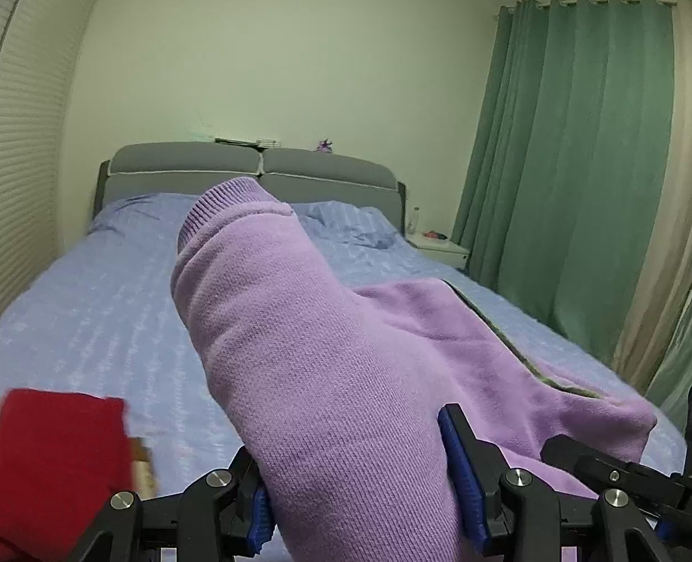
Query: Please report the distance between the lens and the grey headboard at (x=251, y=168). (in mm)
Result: Around 1821 mm
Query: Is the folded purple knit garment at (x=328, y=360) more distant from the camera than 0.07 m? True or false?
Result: True
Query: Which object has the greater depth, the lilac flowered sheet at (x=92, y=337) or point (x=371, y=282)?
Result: Point (x=371, y=282)
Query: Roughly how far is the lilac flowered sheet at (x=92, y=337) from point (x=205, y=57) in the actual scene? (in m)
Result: Around 1.882 m
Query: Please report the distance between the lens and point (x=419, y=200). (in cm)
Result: Around 250.3 cm
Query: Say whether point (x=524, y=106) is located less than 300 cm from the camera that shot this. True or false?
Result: True
